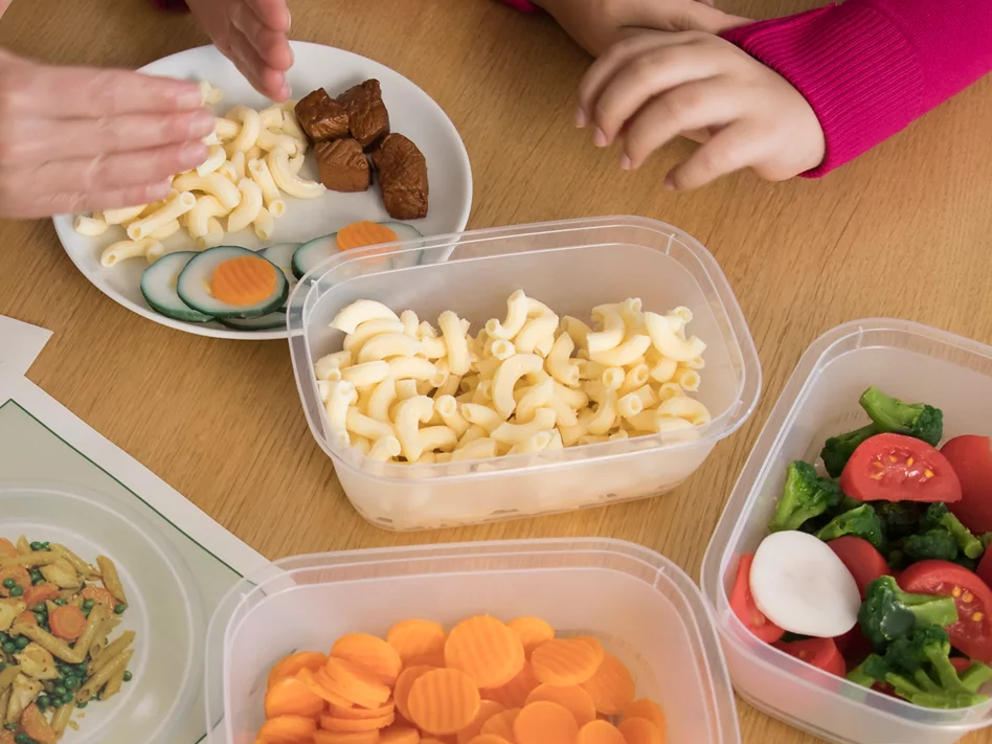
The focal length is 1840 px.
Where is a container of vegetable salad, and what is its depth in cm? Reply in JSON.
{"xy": [906, 535], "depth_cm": 67.8}
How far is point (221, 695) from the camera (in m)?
0.670
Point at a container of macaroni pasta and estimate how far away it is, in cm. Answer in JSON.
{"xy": [521, 370], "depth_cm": 70.3}
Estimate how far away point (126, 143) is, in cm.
72.6
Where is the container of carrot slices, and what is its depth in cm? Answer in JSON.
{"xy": [469, 708], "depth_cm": 64.5}
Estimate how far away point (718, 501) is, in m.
0.710
